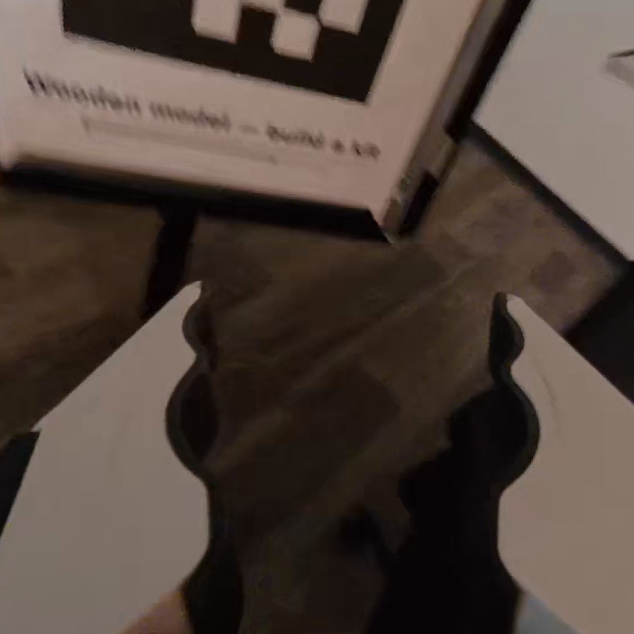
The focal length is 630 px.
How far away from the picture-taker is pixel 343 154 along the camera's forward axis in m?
0.37

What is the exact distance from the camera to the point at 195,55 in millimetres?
318

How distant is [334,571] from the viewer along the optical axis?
120.7cm

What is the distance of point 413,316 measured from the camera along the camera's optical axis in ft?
5.61

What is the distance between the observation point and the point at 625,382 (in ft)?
2.27

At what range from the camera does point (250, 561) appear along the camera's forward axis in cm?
116.8

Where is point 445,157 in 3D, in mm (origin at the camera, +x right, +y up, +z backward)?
(78, 91, -369)

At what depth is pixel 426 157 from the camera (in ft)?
1.21

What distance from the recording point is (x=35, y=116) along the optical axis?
33.6cm

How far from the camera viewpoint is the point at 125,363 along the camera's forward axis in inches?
4.30
